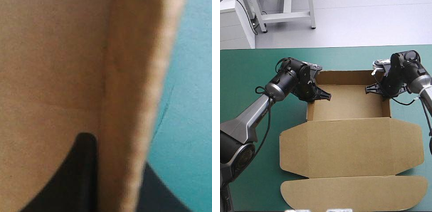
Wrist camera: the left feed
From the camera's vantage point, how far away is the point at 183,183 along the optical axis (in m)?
0.226

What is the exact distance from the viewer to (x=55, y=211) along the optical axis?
7.7cm

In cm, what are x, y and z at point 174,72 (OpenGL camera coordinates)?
(4.0, 2.0, -20.8)

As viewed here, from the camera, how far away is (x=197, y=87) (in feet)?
0.687

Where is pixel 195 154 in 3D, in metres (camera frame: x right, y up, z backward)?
(0.055, -0.029, -0.221)

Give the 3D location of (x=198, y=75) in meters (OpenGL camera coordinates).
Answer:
(0.055, 0.018, -0.207)

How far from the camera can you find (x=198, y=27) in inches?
7.87

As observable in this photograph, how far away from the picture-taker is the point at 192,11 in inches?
7.78

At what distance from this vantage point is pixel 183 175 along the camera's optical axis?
225mm

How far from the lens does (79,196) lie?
0.274ft

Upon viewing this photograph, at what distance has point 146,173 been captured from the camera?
0.096 m

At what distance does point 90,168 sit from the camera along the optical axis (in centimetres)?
9.7

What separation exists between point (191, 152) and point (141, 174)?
133 mm

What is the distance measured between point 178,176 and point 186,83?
2.32 inches
